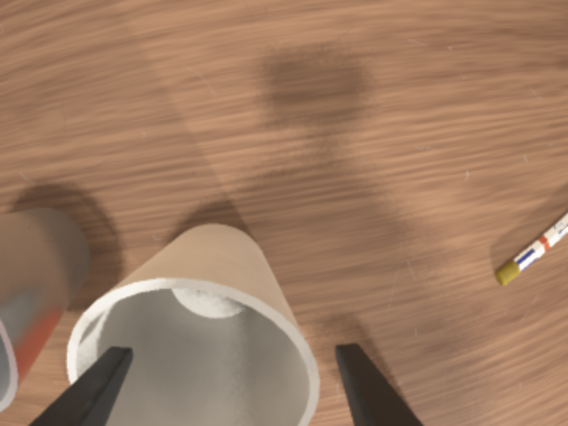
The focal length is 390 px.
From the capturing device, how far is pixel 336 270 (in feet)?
0.68

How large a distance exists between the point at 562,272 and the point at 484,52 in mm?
159

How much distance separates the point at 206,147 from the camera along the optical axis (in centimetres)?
18.7

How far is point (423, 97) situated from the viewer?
0.625 feet

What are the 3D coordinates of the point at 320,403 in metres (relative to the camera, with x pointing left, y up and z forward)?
(-0.025, -0.121, 0.230)

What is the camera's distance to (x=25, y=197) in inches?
7.29

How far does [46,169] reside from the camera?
7.19 inches

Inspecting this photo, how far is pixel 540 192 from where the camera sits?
210mm

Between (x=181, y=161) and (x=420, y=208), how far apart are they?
0.13 metres

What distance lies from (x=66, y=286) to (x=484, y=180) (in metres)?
0.22

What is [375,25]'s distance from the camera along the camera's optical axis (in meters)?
0.18

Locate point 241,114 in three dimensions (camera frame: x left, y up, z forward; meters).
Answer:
(0.021, 0.047, 0.185)

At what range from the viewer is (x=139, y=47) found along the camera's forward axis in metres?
0.17
